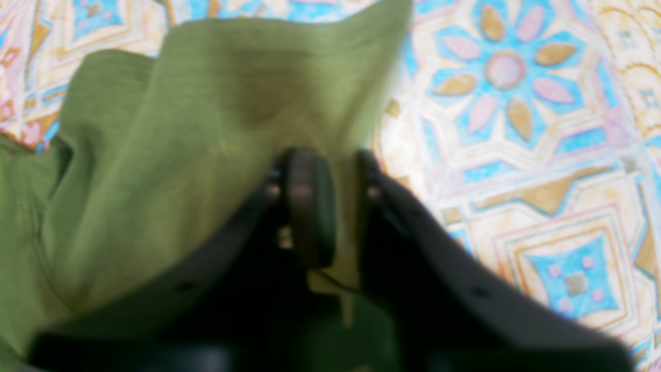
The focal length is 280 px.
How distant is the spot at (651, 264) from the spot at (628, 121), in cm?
5.2cm.

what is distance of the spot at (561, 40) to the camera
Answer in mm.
110mm.

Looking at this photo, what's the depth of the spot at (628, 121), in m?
0.104m.

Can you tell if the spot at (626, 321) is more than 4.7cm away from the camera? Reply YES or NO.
YES.

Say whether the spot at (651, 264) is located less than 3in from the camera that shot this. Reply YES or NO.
NO.

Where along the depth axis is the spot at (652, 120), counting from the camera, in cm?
10.3cm.

